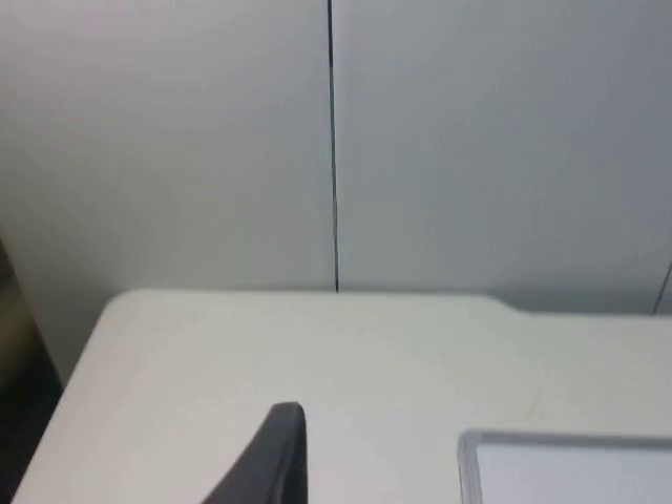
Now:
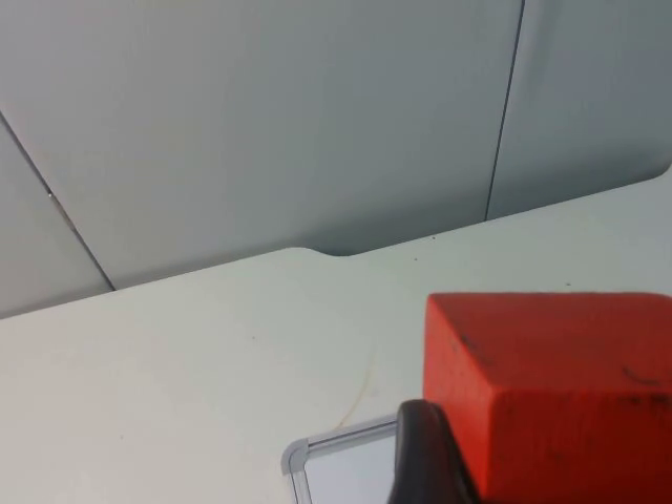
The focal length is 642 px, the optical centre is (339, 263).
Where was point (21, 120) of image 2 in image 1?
[345, 140]
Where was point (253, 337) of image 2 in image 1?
[444, 351]
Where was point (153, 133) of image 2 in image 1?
[424, 174]
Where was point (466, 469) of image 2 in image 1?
on the gripper
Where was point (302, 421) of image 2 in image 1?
[478, 418]
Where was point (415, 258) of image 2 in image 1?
[591, 331]
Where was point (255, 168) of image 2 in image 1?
[483, 221]
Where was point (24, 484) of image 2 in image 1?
[254, 399]
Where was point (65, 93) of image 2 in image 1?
[382, 129]
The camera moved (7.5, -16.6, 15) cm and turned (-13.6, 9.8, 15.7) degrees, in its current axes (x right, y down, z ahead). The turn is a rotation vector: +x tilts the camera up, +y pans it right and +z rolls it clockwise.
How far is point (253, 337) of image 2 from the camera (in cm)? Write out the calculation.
Match in image 1: (444, 351)
Lens distortion: small
Corrected for the turn = (444, 351) rotated by (13.6, -9.8, -15.7) degrees = (333, 183)
Shift in y = 183 - 337 = -154 px
Pixels from centre = 183 - 263 = -80 px
Depth = (focal length * move down - pixels from centre * move ahead) / shift = (642 * (-16.6) - (-80) * 15) / (-154) = (-10657.2 - (-1200)) / (-154) = -9457.2 / (-154) = 61.4 cm
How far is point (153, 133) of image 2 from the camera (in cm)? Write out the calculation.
Match in image 1: (424, 174)
Lens distortion: small
Corrected for the turn = (424, 174) rotated by (13.6, -9.8, -15.7) degrees = (266, 7)
Shift in y = 7 - 133 = -126 px
Pixels from centre = 7 - 263 = -256 px
Depth = (focal length * move down - pixels from centre * move ahead) / shift = (642 * (-16.6) - (-256) * 15) / (-126) = (-10657.2 - (-3840)) / (-126) = -6817.2 / (-126) = 54.1 cm
